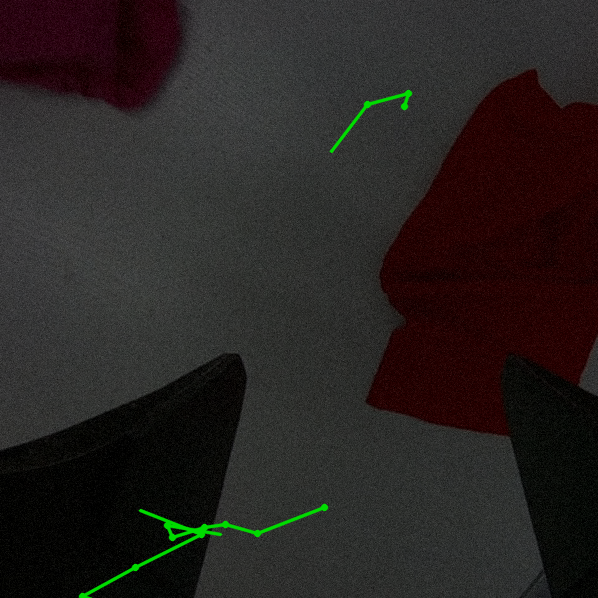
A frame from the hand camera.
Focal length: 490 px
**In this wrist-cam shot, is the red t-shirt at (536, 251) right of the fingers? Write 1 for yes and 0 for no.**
1

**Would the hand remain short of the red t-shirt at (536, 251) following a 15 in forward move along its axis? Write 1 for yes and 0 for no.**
0

